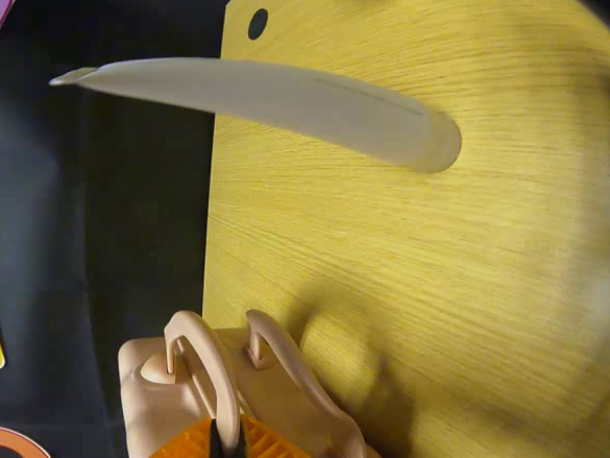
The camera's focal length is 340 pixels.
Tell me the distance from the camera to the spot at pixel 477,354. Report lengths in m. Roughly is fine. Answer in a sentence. In camera coordinates, the spot at pixel 477,354 has a depth of 0.12 m.
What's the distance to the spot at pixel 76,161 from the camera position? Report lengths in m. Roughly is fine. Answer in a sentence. The camera depth at the spot at pixel 76,161 is 0.38 m.
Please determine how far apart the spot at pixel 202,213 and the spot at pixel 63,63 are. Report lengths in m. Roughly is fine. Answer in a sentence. Taking depth into account, the spot at pixel 202,213 and the spot at pixel 63,63 are 0.36 m apart.
